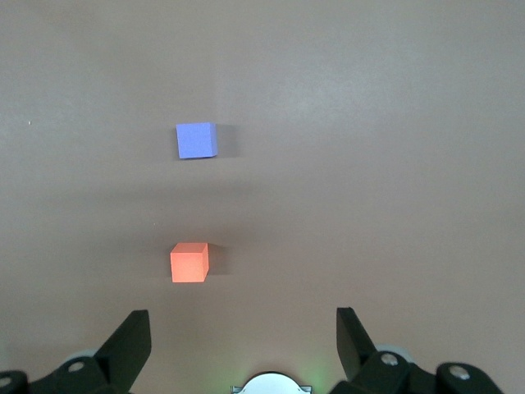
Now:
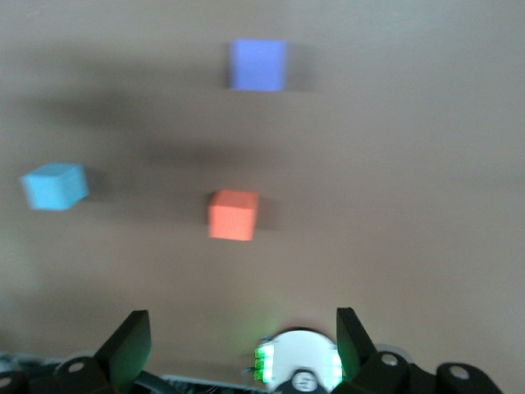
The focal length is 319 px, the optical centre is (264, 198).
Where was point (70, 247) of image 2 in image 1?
[44, 318]
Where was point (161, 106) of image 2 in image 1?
[126, 180]
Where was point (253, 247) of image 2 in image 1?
[213, 291]
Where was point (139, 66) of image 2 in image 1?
[108, 152]
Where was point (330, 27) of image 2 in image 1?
[245, 112]
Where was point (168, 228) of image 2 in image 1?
[135, 285]
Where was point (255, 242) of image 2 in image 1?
[214, 285]
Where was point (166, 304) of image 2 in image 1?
hidden
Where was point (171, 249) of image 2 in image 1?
[138, 306]
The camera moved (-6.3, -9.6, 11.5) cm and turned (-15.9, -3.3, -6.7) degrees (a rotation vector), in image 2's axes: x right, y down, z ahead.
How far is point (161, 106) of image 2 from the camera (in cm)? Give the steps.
Same point in image 1: (126, 180)
Lens distortion: small
Corrected for the turn = (126, 180) rotated by (15.9, 3.3, 6.7) degrees = (148, 73)
Disparity in y = 73 − 106 = -33 px
Pixels from centre = 73 − 198 = -125 px
Depth = (focal length × move down − pixels from centre × move ahead) / disparity = (319 × (-9.6) − (-125) × 11.5) / (-33) = (-3062.4 − (-1437.5)) / (-33) = -1624.9 / (-33) = 49.2 cm
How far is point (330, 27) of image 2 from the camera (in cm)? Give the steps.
Same point in image 1: (245, 112)
Lens distortion: small
Corrected for the turn = (245, 112) rotated by (15.9, 3.3, 6.7) degrees = (279, 6)
Disparity in x = 279 − 330 = -51 px
Pixels from centre = 279 − 264 = 15 px
Depth = (focal length × move right − pixels from centre × move ahead) / disparity = (319 × (-6.3) − 15 × 11.5) / (-51) = (-2009.7 − 172.5) / (-51) = -2182.2 / (-51) = 42.8 cm
